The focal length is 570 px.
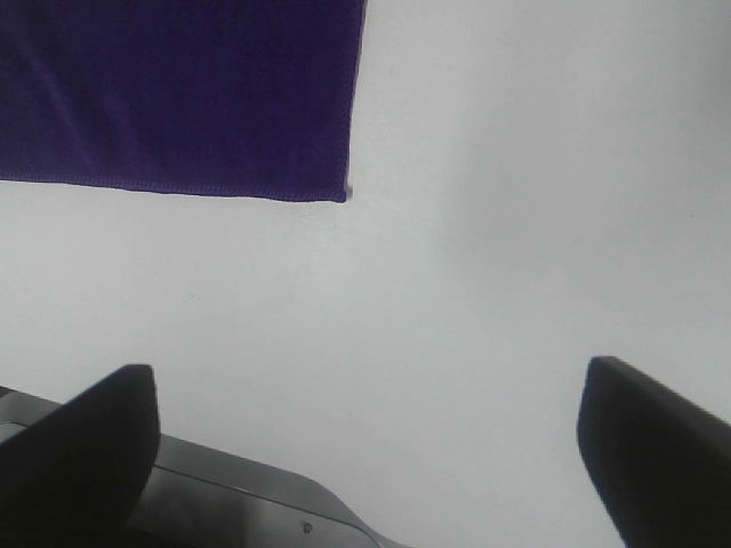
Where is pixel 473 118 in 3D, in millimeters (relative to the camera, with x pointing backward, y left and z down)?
(-272, -51, -65)

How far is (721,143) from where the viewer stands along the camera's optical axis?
25.1 cm

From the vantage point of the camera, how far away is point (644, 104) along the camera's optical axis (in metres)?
0.25

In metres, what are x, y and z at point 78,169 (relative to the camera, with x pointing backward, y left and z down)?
(-0.330, 0.165, -0.049)

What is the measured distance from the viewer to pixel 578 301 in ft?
0.93

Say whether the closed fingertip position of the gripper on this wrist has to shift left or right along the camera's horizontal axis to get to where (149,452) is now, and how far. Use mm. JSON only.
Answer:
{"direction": "left", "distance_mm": 44}

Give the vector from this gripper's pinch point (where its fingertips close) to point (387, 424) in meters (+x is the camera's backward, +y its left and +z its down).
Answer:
(-0.205, -0.012, 0.065)

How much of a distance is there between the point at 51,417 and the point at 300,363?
0.783 feet

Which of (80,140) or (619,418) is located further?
(80,140)

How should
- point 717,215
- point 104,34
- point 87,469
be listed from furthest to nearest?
1. point 104,34
2. point 717,215
3. point 87,469

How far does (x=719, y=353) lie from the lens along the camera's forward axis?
0.897ft

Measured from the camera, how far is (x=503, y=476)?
317mm

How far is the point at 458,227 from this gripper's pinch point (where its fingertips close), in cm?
17.9

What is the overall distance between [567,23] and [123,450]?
24.1cm

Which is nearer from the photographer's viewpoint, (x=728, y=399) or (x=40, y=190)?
(x=728, y=399)

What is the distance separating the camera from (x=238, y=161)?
30.6 centimetres

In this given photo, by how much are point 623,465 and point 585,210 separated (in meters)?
0.19

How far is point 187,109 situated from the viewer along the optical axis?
1.001 feet

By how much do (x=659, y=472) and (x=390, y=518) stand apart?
0.915ft

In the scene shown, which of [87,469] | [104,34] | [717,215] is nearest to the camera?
[87,469]

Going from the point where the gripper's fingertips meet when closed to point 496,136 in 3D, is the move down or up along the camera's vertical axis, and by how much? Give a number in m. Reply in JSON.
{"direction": "up", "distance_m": 0.087}

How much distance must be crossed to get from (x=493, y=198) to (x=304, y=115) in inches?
4.09

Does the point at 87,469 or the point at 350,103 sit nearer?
the point at 87,469

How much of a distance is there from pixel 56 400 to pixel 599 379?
14.64 inches

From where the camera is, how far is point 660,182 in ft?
0.85

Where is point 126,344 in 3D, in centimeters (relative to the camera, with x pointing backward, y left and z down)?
(-35.5, 14.8, 5.5)

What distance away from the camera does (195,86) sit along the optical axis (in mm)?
301
